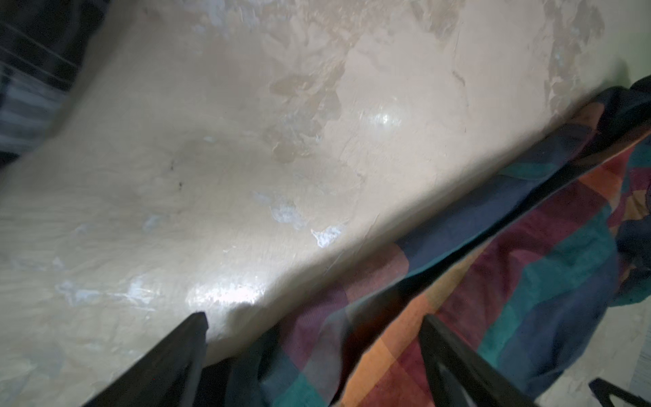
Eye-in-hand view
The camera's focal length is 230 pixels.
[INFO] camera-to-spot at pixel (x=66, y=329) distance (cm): 11.8
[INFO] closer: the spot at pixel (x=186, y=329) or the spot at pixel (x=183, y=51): spot at pixel (x=186, y=329)
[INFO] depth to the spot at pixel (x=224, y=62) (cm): 12.8
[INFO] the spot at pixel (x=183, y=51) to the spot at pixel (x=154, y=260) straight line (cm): 10.8
